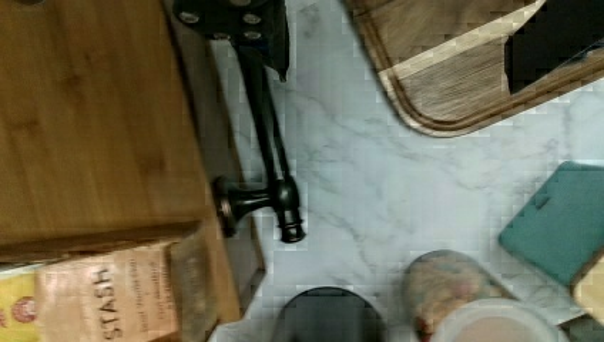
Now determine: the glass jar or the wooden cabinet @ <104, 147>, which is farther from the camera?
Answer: glass jar
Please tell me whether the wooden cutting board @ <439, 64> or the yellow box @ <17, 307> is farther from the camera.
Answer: wooden cutting board
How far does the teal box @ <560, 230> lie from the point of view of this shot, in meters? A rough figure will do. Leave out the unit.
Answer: 0.36
